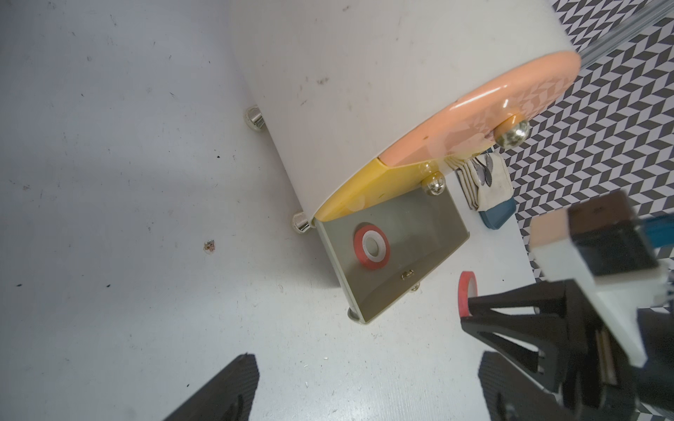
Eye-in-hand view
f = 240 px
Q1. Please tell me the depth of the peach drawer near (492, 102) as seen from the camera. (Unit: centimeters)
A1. The peach drawer near (492, 102) is at a depth of 11 cm.

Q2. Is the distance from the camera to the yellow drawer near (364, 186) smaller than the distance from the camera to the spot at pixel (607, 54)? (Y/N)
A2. Y.

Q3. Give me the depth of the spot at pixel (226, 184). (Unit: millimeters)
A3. Along the camera's viewing axis, the spot at pixel (226, 184) is 247 mm out.

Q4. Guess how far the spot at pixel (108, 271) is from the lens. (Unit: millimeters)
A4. From the viewpoint of this photo, the spot at pixel (108, 271) is 180 mm away.

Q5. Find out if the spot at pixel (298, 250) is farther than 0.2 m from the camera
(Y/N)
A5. Y.

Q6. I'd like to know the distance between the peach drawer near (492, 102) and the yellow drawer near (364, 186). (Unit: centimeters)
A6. The peach drawer near (492, 102) and the yellow drawer near (364, 186) are 8 cm apart.

